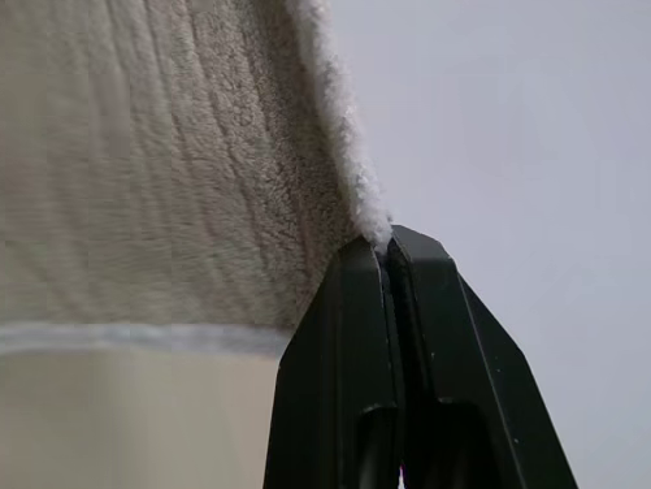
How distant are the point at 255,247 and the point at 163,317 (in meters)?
0.031

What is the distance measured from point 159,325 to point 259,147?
4.8 cm

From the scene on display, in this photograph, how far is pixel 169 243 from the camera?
10.9cm

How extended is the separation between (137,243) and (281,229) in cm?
3.4

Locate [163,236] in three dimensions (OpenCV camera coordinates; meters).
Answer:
(-0.034, -0.002, 0.109)

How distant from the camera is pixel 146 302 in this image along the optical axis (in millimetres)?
115

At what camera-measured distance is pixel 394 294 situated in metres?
0.077

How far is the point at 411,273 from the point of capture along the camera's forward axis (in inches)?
2.88

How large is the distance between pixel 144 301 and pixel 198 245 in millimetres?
20

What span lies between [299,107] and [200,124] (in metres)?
0.021

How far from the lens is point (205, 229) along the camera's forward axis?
0.105 m

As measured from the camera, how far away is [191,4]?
0.098 metres

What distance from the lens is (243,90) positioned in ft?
0.324

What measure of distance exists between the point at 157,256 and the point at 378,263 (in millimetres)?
53

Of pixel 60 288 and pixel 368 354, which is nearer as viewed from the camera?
pixel 368 354

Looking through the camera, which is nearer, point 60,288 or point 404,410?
point 404,410

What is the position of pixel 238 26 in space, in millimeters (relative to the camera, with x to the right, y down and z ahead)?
(-17, -42, 97)

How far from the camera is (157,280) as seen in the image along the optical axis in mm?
113

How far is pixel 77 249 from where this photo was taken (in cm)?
11.6

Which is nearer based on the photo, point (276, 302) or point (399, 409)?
point (399, 409)

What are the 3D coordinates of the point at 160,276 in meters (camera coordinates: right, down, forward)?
(-0.036, 0.007, 0.113)
